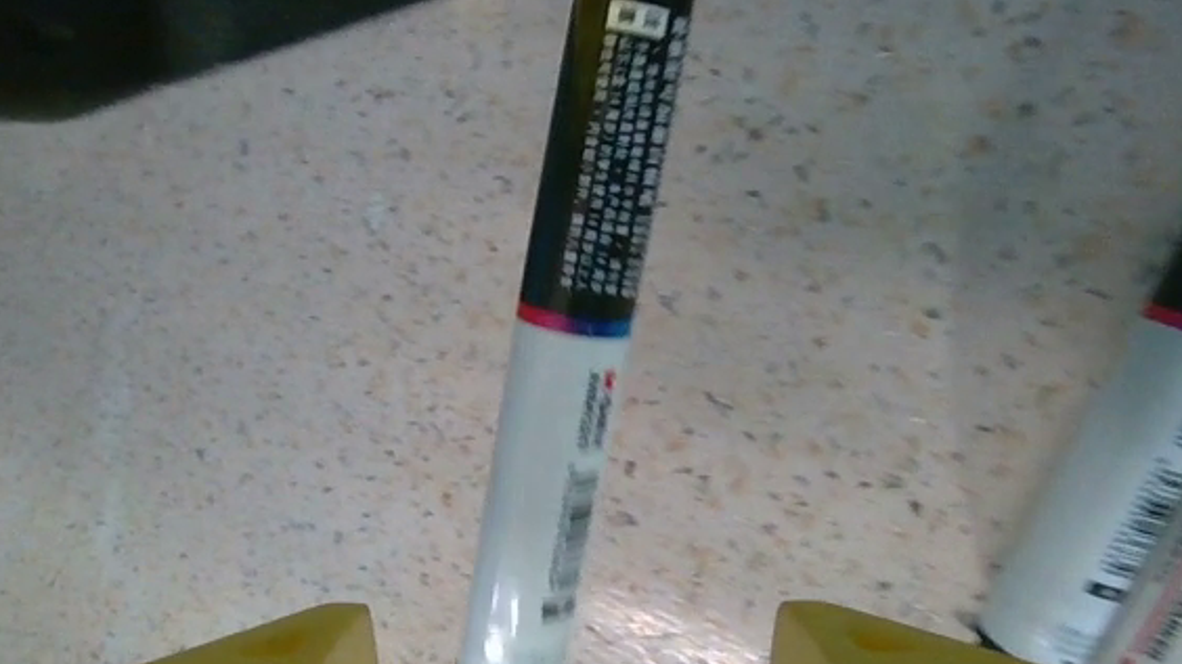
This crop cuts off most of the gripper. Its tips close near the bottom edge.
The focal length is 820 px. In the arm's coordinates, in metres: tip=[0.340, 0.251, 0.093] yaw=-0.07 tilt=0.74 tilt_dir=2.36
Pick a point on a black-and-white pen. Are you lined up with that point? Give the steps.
Black-and-white pen: pixel (589, 332)
Spot straight below the gripper: (809, 511)
Error right in the image ≈ -0.005 m
Error up in the image ≈ 0.036 m
Image right, in the arm's axes = (cos(yaw), sin(yaw)) = (cos(-0.07), sin(-0.07)) = (0.998, -0.070)
Image up, in the arm's axes = (-sin(yaw), cos(yaw)) = (0.070, 0.998)
Move = error right × image right + error up × image up = -0.005 × (0.998, -0.070) + 0.036 × (0.070, 0.998) = (-0.002, 0.036) m
Goal = tip + move = (0.340, 0.251) + (-0.002, 0.036) = (0.338, 0.287) m
Distance to move = √((-0.002)² + 0.036²) = 0.036 m
Lined up (within 0.02 m)? 0.036 ≥ 0.02, so no
